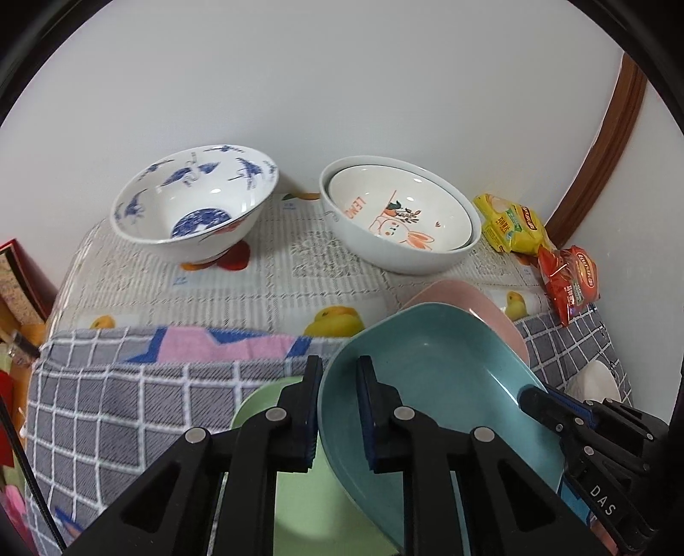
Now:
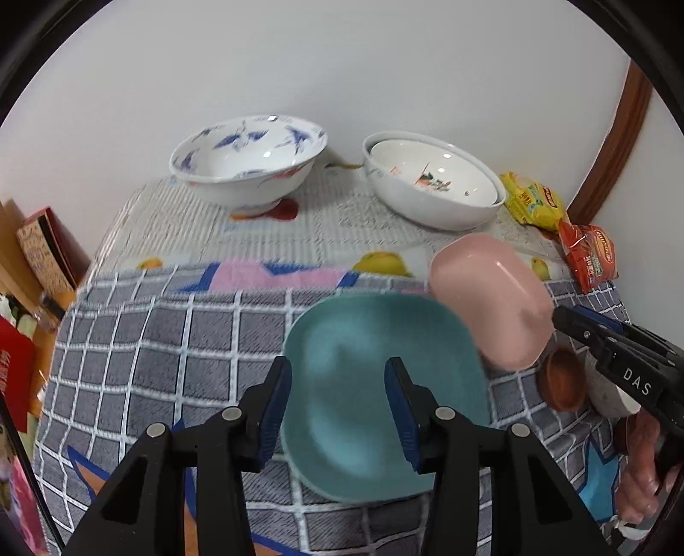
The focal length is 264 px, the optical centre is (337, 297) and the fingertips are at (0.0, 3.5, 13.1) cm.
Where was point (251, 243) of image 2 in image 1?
[199, 301]
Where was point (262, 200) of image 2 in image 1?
[207, 254]
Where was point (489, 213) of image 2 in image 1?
[461, 255]
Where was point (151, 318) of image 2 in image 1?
[107, 388]
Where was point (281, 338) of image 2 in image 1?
[232, 414]
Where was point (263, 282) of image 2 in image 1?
[209, 353]
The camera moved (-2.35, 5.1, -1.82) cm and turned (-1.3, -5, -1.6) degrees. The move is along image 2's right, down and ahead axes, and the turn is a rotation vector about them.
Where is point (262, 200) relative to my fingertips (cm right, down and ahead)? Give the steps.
In image 1: (207, 254)
Lens distortion: too large to triangulate
Estimated depth ≈ 24.5 cm
Right of the camera ≈ -7.5 cm
Down from the camera ≈ -9.8 cm
Offset = (right, down, depth) − fingertips = (-7.5, -9.8, 24.5) − (0.0, 3.5, 13.1) = (-7.5, -13.3, 11.4) cm
Between the fingers? no
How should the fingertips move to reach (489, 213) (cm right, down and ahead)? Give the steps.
In image 1: (461, 255)
Lens distortion: too large to triangulate
Estimated depth ≈ 25.2 cm
Right of the camera ≈ 17.3 cm
Down from the camera ≈ -9.5 cm
Offset = (right, down, depth) − fingertips = (17.3, -9.5, 25.2) − (0.0, 3.5, 13.1) = (17.3, -13.0, 12.1) cm
Between the fingers? no
